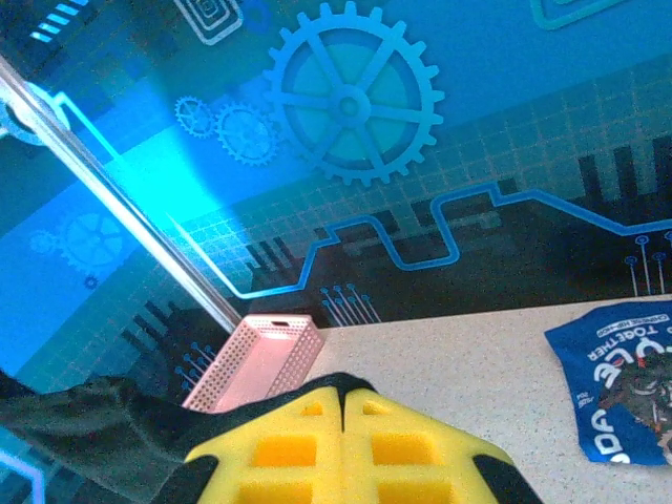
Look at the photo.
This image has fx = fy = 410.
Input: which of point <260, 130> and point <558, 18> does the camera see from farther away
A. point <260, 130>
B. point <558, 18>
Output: A
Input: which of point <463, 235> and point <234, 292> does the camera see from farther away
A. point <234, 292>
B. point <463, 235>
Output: A
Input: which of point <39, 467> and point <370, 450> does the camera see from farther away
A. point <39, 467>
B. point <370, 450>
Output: A
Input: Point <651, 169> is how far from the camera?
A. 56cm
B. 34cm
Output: A
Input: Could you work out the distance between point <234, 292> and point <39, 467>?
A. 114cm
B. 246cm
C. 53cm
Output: C
